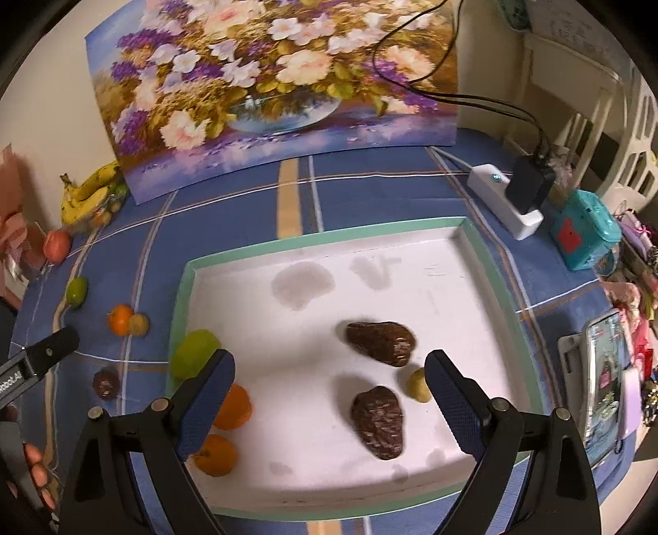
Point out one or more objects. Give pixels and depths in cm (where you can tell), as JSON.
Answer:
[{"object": "power strip", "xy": [503, 202], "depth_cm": 24.5}, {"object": "phone", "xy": [605, 378]}, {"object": "green fruit", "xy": [193, 353], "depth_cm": 17.2}, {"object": "teal box", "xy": [583, 230]}, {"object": "small yellowish fruit", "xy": [418, 384], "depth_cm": 16.0}]

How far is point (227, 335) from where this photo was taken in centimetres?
21.5

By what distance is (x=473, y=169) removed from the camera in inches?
10.92

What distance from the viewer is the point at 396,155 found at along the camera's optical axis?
34.0 centimetres

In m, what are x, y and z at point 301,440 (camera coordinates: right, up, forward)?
(-0.020, -0.120, 0.164)

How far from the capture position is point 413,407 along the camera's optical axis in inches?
6.67

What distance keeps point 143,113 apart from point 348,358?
45.2cm

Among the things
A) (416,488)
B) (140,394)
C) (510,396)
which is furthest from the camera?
(140,394)

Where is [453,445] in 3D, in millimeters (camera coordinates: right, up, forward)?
(98, -126, 148)

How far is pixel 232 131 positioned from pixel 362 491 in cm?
45.2

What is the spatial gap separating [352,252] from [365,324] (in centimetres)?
8.5

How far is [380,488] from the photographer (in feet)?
0.455

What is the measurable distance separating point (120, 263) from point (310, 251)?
0.297 metres

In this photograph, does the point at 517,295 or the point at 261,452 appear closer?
the point at 261,452

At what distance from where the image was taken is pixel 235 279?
0.244 m

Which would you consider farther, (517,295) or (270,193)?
(270,193)

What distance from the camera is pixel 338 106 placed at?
0.301 metres

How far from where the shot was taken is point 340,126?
0.325 metres
